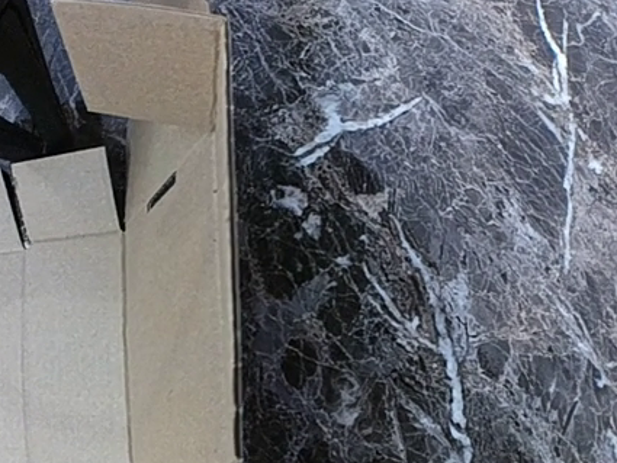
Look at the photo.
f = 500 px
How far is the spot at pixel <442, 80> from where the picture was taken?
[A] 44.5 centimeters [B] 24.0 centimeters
[B]

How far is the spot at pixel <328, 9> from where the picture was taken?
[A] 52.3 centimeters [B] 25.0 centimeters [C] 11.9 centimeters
[B]

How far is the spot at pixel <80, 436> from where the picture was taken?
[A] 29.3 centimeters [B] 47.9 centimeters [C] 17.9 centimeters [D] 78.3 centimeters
[C]

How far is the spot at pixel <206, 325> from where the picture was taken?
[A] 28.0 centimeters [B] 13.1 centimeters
[B]

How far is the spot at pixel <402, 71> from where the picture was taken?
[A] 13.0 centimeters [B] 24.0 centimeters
[B]

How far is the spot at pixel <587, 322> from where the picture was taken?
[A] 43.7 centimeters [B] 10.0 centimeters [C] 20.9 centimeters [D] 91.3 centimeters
[C]

